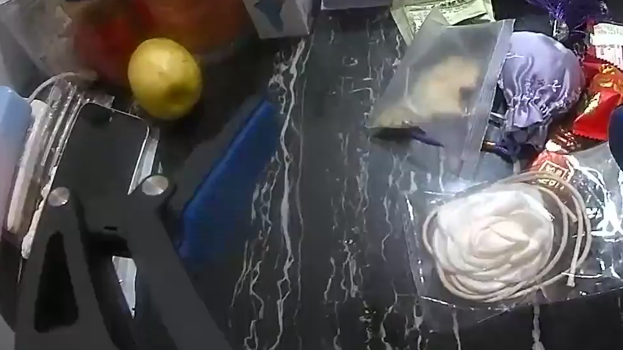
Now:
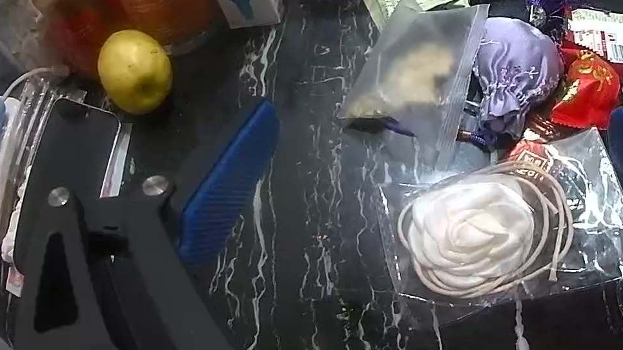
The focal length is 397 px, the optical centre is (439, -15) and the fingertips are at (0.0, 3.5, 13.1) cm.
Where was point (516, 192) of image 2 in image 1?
[537, 200]
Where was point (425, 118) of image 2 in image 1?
[451, 129]
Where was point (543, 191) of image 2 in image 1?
[563, 200]
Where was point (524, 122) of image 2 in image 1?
[547, 133]
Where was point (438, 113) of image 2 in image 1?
[464, 124]
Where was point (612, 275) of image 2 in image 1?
out of view
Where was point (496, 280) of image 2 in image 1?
[515, 285]
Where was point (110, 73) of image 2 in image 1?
[140, 79]
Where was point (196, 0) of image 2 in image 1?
[227, 11]
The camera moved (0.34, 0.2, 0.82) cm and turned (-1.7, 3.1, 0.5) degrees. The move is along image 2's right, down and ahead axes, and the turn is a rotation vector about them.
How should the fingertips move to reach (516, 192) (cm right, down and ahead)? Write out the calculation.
Match in image 1: (537, 200)
Lens distortion: too large to triangulate
Depth ≈ 17.7 cm
Right of the camera ≈ 3.9 cm
Down from the camera ≈ 10.3 cm
Offset = (right, down, depth) - fingertips = (3.9, 10.3, 17.7) - (0.0, 3.5, 13.1) = (3.9, 6.8, 4.6) cm
Between the fingers? no
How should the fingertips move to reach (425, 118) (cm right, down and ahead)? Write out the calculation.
Match in image 1: (451, 129)
Lens distortion: small
Corrected for the turn = (451, 129) rotated by (1.7, -3.1, -0.5) degrees = (431, 116)
Parallax in x = 431 - 425 = 6 px, too small to triangulate
Depth ≈ 20.9 cm
Right of the camera ≈ -0.8 cm
Down from the camera ≈ 7.3 cm
Offset = (right, down, depth) - fingertips = (-0.8, 7.3, 20.9) - (0.0, 3.5, 13.1) = (-0.8, 3.8, 7.8) cm
Between the fingers? no
